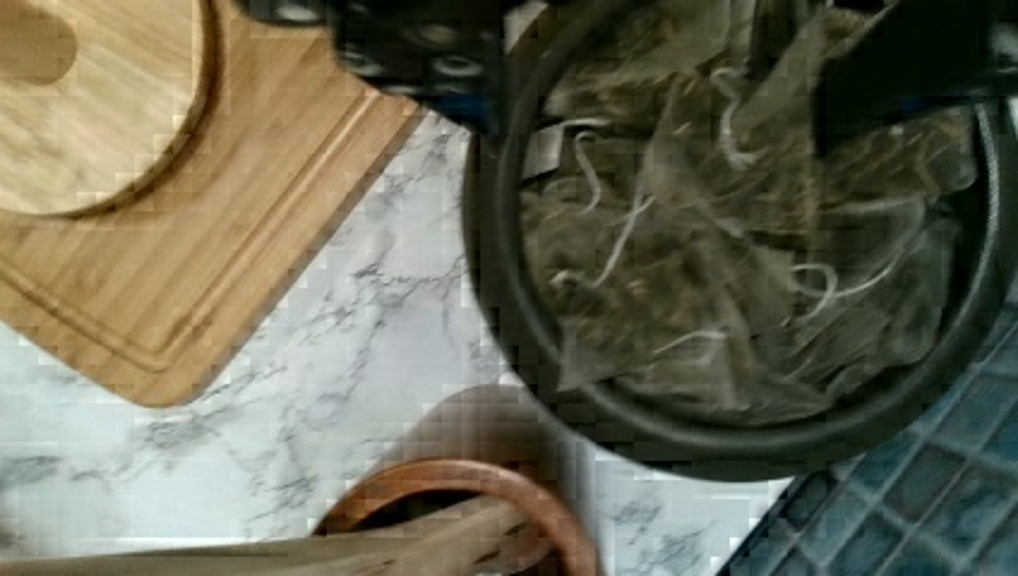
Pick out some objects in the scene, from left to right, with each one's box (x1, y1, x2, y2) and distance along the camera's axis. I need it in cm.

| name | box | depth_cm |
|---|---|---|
| wooden cutting board | [0, 0, 420, 406] | 34.1 |
| round wooden lid | [0, 0, 211, 216] | 31.7 |
| black round container | [463, 0, 1018, 480] | 20.9 |
| tea bag | [545, 0, 744, 132] | 21.6 |

